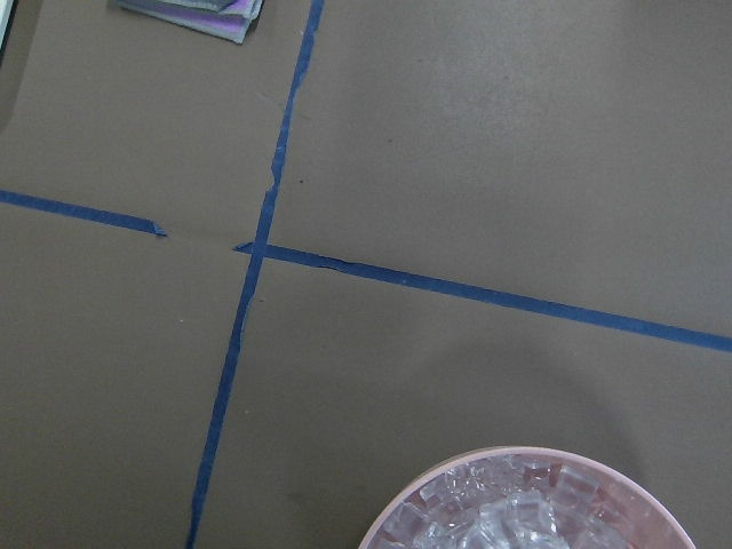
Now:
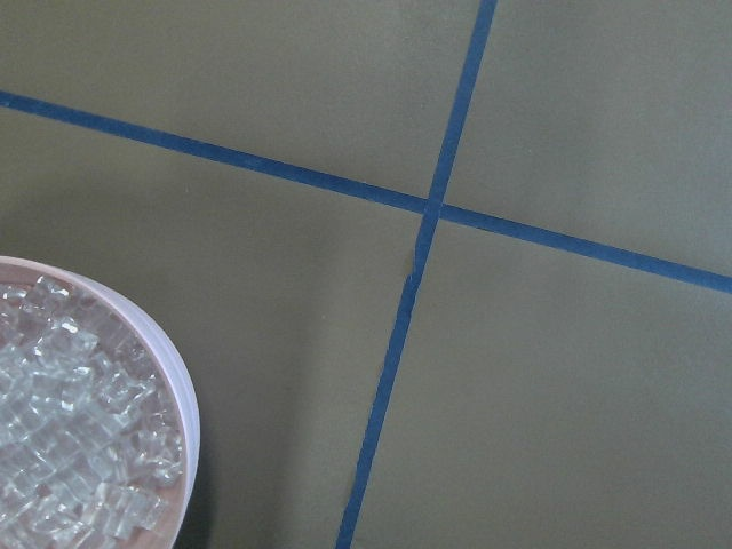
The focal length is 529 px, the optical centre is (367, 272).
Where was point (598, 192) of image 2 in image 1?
out of view
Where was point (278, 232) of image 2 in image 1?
[665, 389]
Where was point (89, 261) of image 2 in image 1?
[488, 422]
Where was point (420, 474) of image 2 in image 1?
out of view
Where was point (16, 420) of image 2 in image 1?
out of view
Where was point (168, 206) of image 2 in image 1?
[560, 369]
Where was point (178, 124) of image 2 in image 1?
[564, 294]
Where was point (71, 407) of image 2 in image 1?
out of view
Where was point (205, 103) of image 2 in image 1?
[587, 275]
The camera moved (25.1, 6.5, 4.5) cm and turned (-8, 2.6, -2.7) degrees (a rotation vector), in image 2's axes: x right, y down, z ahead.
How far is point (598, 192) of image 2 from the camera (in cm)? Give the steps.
Match in image 1: out of view, so can't triangulate
Depth by eye ~ 34.2 cm
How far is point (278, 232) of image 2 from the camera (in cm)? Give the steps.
Match in image 1: (665, 389)
Lens distortion: small
Corrected for the turn = (665, 389) rotated by (8, -2.6, 2.7) degrees = (624, 324)
Parallax in x = 624 - 278 = 346 px
Pixels from centre = 624 - 367 = 257 px
Depth = (focal length * move right - pixels from centre * move ahead) / parallax = (529 * 25.1 - 257 * 4.5) / 346 = (13277.9 - 1156.5) / 346 = 12121.4 / 346 = 35.0 cm
